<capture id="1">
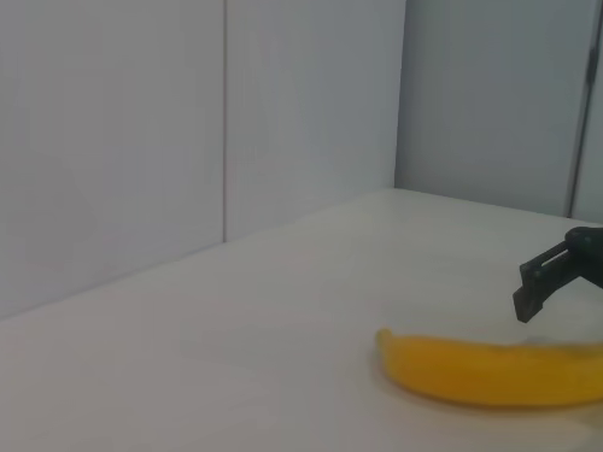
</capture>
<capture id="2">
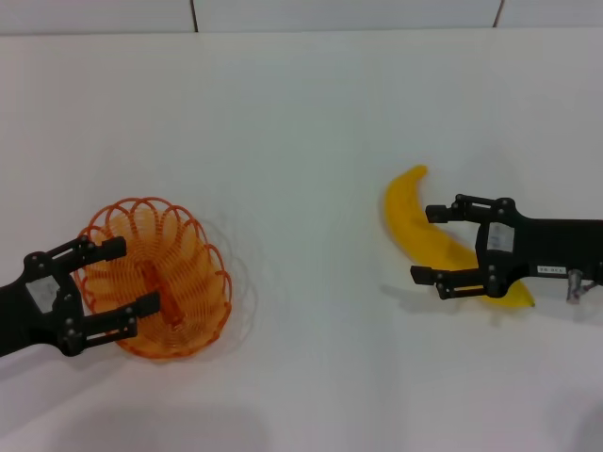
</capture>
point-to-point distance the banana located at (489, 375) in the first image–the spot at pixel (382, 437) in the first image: 3.2 inches
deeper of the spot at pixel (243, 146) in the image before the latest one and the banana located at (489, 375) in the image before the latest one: the spot at pixel (243, 146) in the image before the latest one
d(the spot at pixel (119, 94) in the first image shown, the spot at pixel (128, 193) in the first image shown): 3.3 inches
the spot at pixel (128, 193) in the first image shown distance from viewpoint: 24.2 inches
